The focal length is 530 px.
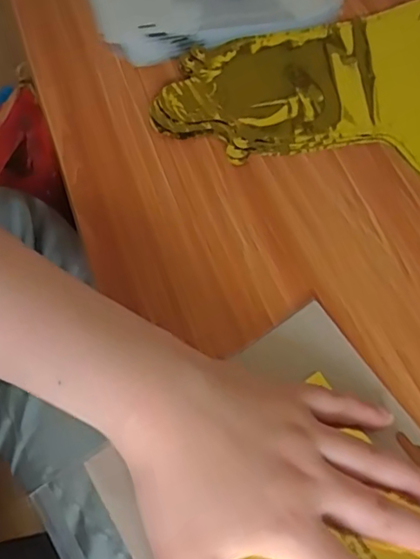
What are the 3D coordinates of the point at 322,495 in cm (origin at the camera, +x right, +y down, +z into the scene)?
(5.2, 9.9, 27.7)

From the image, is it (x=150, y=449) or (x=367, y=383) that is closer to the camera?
(x=150, y=449)

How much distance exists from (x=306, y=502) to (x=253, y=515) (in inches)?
1.07

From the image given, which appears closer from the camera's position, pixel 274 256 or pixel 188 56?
pixel 274 256

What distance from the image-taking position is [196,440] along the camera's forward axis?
0.257m

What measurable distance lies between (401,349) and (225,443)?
140 millimetres

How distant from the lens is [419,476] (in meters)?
0.303

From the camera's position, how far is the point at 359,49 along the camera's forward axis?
0.439 m

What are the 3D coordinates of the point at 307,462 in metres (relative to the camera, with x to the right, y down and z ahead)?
(0.046, 0.085, 0.278)

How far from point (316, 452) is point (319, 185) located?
178 millimetres

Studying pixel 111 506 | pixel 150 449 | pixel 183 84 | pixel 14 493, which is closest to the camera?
pixel 150 449

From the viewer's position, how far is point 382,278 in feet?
1.177

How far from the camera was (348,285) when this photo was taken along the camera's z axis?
351 millimetres

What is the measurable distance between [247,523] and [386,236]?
20.3cm

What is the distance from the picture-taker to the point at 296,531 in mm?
267

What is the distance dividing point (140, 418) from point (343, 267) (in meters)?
0.172

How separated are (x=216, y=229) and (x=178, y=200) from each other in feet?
0.108

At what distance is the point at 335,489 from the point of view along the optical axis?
0.281 metres

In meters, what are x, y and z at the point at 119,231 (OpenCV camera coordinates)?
(-0.061, -0.033, 0.353)

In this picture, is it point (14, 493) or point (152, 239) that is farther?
point (14, 493)

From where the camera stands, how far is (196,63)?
0.396 m

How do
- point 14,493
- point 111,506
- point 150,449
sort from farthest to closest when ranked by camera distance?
point 14,493
point 111,506
point 150,449

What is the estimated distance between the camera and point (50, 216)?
48.6 centimetres
